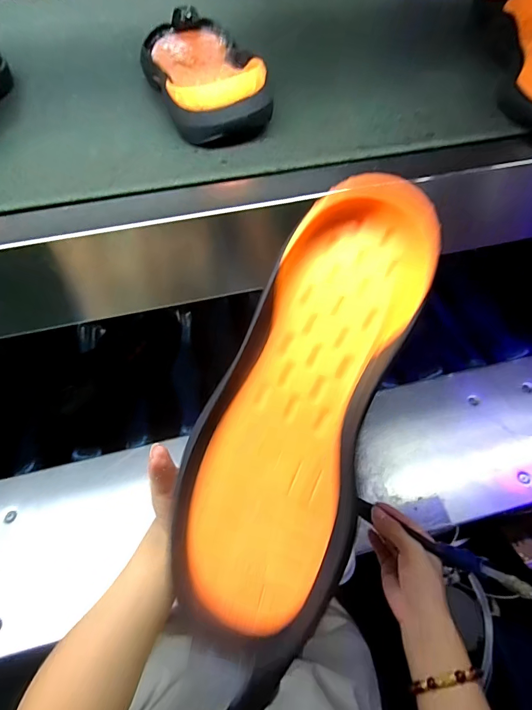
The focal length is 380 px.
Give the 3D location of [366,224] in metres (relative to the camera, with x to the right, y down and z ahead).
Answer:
(0.069, -0.090, 0.264)

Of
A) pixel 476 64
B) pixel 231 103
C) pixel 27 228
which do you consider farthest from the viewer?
pixel 476 64

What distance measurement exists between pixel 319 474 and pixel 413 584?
0.713 ft

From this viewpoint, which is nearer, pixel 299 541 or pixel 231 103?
pixel 299 541

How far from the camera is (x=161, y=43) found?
47.8 cm

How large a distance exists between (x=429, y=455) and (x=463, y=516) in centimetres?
10.0

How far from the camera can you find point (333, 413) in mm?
251

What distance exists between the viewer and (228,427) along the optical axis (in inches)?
10.31

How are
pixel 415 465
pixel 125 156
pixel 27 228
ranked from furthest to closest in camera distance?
1. pixel 415 465
2. pixel 125 156
3. pixel 27 228

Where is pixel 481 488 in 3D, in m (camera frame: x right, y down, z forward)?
(0.337, 0.207, 0.598)

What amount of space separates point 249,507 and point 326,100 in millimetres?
430

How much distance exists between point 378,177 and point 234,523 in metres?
0.243

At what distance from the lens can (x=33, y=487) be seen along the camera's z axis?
594 mm

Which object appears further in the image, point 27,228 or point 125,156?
point 125,156

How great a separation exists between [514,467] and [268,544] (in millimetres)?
557

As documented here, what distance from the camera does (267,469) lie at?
256 millimetres

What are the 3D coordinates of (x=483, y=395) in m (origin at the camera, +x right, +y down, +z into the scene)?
(0.386, 0.072, 0.682)

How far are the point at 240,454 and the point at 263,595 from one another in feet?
0.281

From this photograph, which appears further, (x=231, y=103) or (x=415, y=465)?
(x=415, y=465)

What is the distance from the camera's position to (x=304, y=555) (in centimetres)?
24.0

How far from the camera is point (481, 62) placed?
1.626 ft

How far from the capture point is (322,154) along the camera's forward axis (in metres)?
0.364

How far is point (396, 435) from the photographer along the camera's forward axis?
0.635 meters
